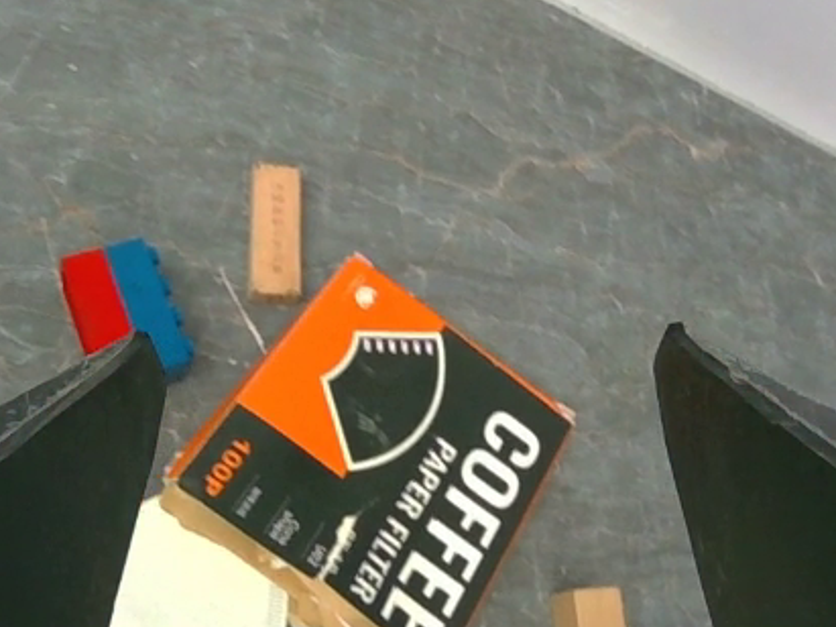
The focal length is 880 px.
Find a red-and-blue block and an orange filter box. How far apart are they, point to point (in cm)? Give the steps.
Red-and-blue block: pixel (112, 281), depth ≈ 39.6 cm
Orange filter box: pixel (365, 469), depth ≈ 37.1 cm
Difference across the image ≈ 13.9 cm
Depth difference = 39.6 - 37.1 = 2.5 cm
Distance = √(difference across the image² + depth difference²) = √(13.9² + 2.5²) = 14.1 cm
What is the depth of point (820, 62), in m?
0.611
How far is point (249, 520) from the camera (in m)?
0.347
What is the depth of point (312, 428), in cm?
37.1
